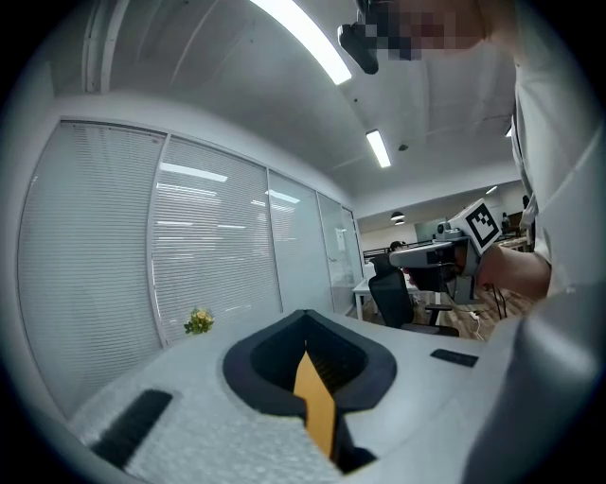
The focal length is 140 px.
(1) Depth estimate for the surface at column 324, row 221, please. A rough figure will do.
Solution: 2.4m
(2) What depth does the camera see the surface at column 404, row 288 at? A rough figure will do.
Solution: 1.1m
(3) Let me know the depth of the surface at column 238, row 252. A rough figure will do.
Solution: 1.2m
(4) Measured from the camera, is the surface at column 347, row 216 farther than the surface at column 241, row 233? Reply YES or NO.
Solution: YES
(5) For this image, determine the depth of the surface at column 285, row 221. A rough figure will do.
Solution: 1.7m
(6) So how far away from us is the surface at column 269, row 267 in this picture? A rough figure will do.
Solution: 1.4m
